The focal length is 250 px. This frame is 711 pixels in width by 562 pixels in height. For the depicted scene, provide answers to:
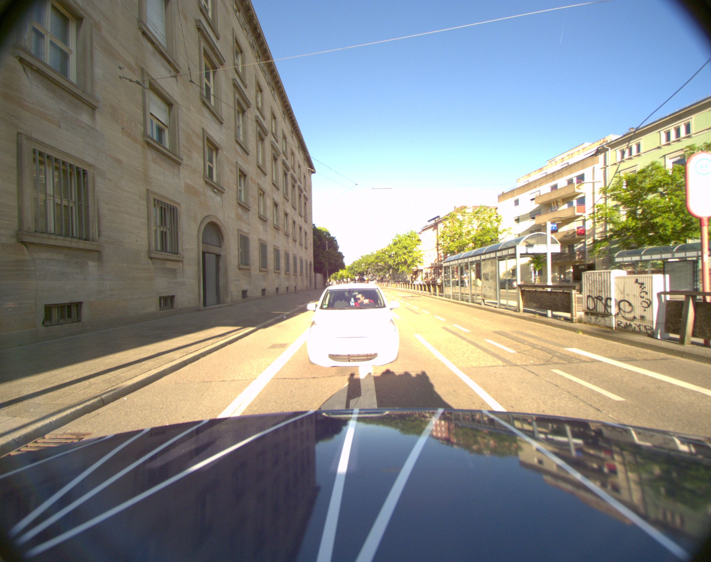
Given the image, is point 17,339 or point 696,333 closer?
point 696,333

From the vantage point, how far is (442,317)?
1043 cm

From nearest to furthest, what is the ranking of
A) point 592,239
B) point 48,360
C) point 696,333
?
point 696,333 → point 48,360 → point 592,239

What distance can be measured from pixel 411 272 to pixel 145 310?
2887 inches

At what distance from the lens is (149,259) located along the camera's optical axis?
8.82m

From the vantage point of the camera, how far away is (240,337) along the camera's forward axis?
758 centimetres

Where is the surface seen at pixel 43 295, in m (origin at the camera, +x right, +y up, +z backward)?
(-7.41, -0.27, -5.91)

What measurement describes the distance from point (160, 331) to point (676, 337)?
1284 cm

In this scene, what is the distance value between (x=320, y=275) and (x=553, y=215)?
1515 inches

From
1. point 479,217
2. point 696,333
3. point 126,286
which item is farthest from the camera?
point 479,217

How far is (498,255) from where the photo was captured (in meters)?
10.7

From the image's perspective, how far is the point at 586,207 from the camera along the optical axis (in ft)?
98.3

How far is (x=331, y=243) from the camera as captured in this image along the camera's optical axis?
199ft

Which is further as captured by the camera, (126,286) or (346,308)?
(126,286)

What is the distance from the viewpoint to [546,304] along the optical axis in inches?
318

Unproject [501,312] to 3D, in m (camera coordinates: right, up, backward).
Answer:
(6.09, -1.19, -10.50)

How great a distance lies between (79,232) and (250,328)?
17.1 feet

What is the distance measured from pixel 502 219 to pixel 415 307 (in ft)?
118

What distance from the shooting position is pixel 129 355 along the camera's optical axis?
18.3 feet

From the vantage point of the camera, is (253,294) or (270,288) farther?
(270,288)

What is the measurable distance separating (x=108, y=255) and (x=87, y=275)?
2.80 feet

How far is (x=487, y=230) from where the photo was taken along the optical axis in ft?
131

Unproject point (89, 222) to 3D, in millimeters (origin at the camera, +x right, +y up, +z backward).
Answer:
(-7424, 1700, -6921)
